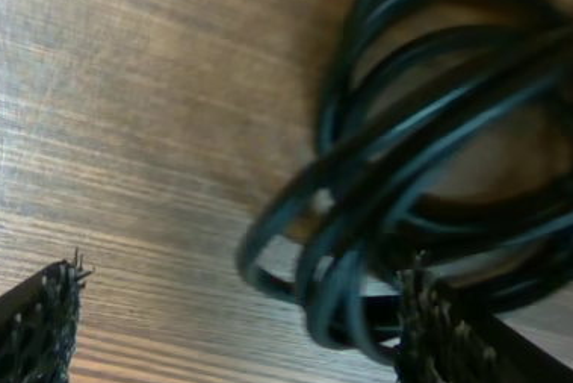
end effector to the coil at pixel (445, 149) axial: 3 cm
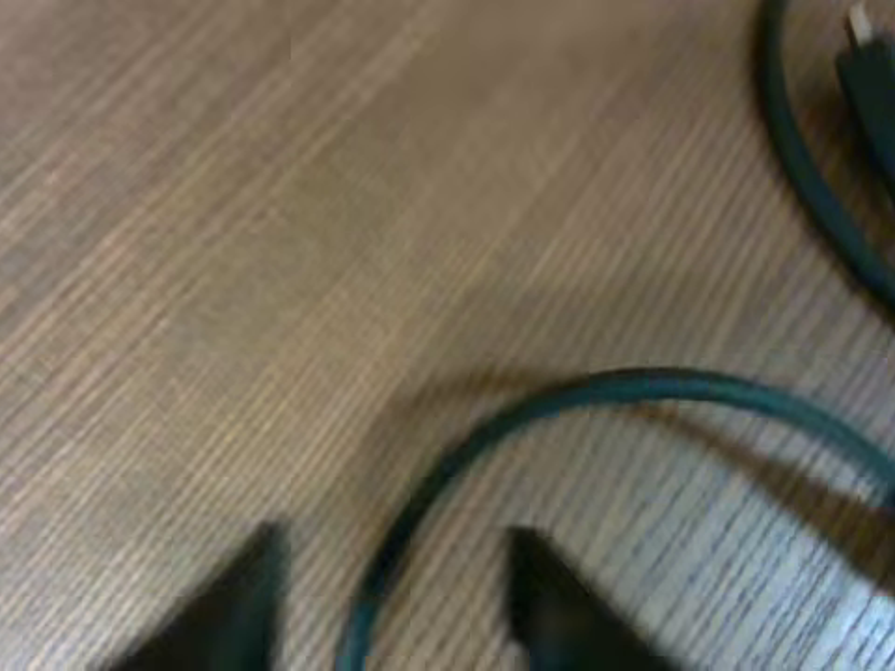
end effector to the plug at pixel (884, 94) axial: 7 cm
